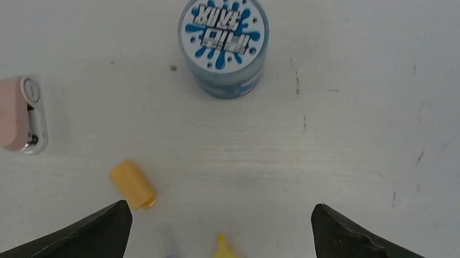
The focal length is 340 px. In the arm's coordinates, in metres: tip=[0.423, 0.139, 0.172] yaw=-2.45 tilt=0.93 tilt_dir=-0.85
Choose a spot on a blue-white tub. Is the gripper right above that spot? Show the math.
Blue-white tub: at (224, 39)
Spot straight below the gripper: (234, 200)
Gap right in the picture ≈ -0.005 m
Gap up in the picture ≈ 0.113 m
Picture right, in the arm's axes = (cos(yaw), sin(yaw)) = (cos(-2.45), sin(-2.45)) = (-0.770, -0.638)
Picture up, in the arm's axes = (-sin(yaw), cos(yaw)) = (0.638, -0.770)
Move = gap right × picture right + gap up × picture up = -0.005 × (-0.770, -0.638) + 0.113 × (0.638, -0.770) = (0.076, -0.084) m
Target = tip + move = (0.423, 0.139) + (0.076, -0.084) = (0.499, 0.055) m
Distance to move = √(0.076² + (-0.084)²) = 0.113 m
Lined up (within 0.02 m)? 0.113 ≥ 0.02, so no
